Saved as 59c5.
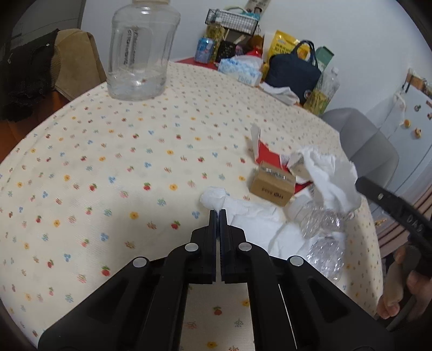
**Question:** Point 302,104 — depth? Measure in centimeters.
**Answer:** Looks like 59.2 centimetres.

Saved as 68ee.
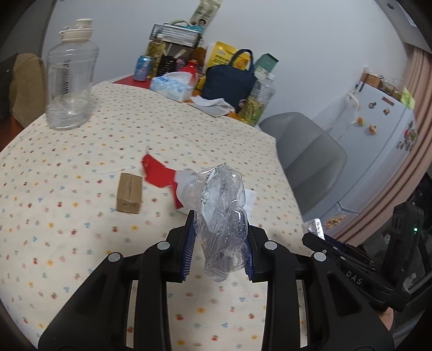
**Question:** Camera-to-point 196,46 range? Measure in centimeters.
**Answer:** The camera is 70.9 centimetres from point 196,46.

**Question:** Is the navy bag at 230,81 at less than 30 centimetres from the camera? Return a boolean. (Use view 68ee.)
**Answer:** false

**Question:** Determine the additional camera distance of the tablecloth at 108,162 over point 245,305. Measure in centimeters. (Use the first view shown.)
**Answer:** The tablecloth at 108,162 is farther by 5.1 centimetres.

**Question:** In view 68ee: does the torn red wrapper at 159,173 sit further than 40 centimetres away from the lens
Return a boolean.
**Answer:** false

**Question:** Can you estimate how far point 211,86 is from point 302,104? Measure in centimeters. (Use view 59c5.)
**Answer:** Roughly 44.0 centimetres in a straight line.

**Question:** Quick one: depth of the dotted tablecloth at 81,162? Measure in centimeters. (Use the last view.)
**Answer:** Somewhere near 20.2 centimetres.

